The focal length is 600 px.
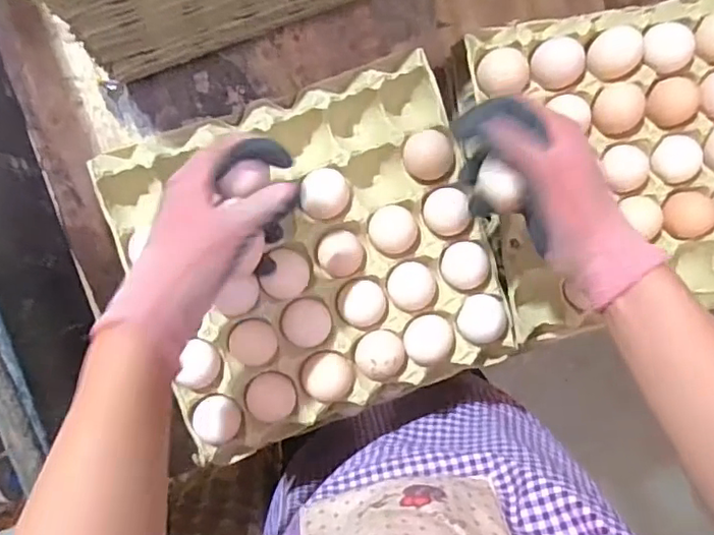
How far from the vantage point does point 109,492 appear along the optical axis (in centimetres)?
30.1

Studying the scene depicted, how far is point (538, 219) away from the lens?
1.265 feet

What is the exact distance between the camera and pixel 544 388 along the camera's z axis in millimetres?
1410

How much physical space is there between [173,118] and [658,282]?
1.694 ft

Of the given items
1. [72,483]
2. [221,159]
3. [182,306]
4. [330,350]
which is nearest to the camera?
[72,483]

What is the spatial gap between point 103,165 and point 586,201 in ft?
1.225

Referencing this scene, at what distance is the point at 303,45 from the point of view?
2.150ft

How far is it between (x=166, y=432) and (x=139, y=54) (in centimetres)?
37.3

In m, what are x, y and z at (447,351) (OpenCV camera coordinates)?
(0.079, 0.074, 0.521)

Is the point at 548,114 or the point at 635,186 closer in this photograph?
the point at 548,114

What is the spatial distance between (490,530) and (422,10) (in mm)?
543

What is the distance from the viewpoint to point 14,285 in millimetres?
500

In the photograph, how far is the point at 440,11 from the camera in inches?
26.46

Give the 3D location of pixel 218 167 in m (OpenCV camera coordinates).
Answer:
(-0.090, -0.065, 0.387)

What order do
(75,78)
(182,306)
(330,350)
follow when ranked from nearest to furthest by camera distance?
(182,306) → (330,350) → (75,78)

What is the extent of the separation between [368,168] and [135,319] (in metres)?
0.284

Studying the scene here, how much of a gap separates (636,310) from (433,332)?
19.1cm

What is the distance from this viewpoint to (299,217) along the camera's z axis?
0.504 m

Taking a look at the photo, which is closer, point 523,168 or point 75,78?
point 523,168

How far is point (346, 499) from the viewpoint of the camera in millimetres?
440

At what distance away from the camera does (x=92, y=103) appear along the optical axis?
2.094ft

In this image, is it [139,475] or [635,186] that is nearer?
[139,475]

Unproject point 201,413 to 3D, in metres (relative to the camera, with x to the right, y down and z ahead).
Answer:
(-0.132, 0.123, 0.503)
